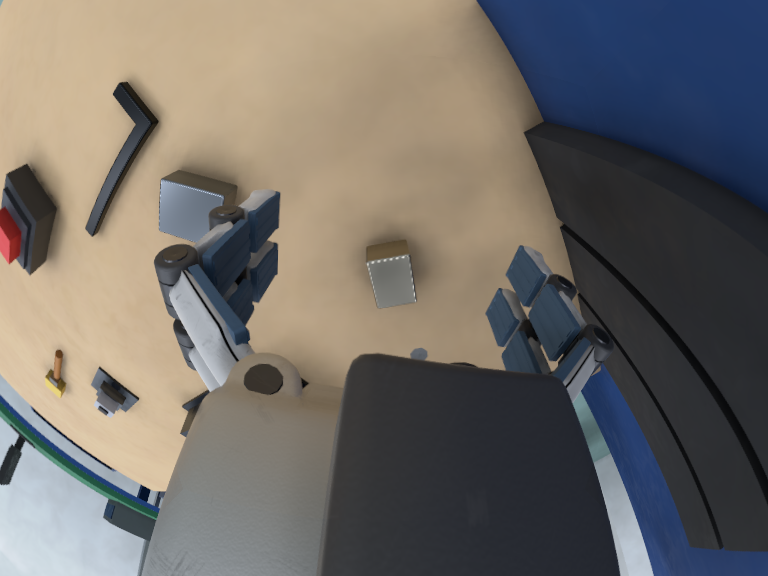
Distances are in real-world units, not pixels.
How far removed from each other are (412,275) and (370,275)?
3.0 cm

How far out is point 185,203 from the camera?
0.171 metres

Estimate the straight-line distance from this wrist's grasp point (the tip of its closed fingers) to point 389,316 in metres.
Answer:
0.128

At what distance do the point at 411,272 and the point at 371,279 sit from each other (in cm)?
2.9

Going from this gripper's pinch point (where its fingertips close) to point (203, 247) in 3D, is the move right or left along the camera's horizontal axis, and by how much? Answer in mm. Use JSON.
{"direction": "left", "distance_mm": 65}

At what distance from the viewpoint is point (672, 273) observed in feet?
0.293

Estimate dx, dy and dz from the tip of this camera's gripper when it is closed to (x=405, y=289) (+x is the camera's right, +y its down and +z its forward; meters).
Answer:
(0.010, 0.017, 0.072)

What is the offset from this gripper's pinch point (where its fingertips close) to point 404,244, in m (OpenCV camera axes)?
(0.010, -0.017, 0.068)

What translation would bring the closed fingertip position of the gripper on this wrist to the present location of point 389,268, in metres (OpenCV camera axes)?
(-0.002, 0.002, 0.061)

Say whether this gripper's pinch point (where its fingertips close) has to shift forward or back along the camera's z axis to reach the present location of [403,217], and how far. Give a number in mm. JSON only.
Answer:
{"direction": "forward", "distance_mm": 67}

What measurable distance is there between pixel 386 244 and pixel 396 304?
47mm

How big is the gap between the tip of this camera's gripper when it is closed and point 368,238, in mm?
81

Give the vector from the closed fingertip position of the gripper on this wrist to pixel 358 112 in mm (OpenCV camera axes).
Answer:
(-22, -99, 21)

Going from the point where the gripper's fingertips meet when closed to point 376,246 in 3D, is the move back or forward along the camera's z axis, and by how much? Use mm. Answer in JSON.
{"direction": "forward", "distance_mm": 74}

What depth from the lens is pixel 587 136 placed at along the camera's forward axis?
0.126 m

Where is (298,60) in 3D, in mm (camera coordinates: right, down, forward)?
(-55, -146, 146)

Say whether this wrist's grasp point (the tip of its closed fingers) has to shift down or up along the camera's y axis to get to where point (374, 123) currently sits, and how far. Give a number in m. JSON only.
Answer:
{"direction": "up", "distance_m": 0.093}

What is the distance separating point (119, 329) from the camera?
0.271 meters

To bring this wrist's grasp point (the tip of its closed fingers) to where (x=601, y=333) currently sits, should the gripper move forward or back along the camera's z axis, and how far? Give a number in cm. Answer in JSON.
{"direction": "back", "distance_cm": 5.9}

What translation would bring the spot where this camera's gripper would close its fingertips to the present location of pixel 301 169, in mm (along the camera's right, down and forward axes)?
(-63, -67, 42)
